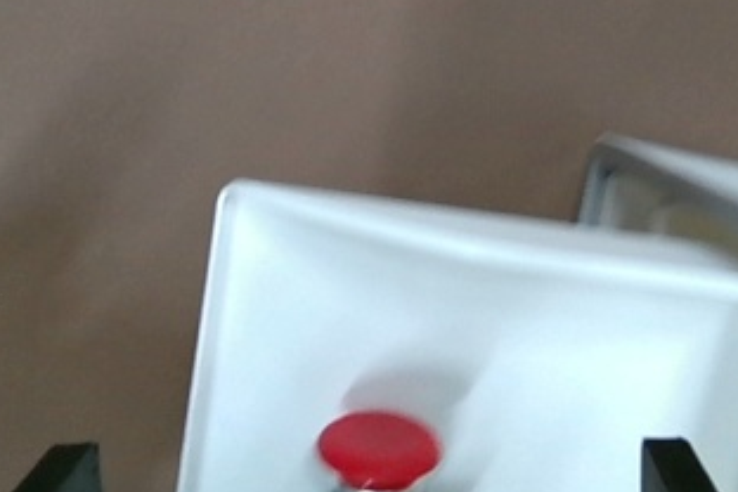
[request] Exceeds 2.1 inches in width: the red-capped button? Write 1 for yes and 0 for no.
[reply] 0
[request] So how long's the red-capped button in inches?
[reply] roughly 1.4 inches
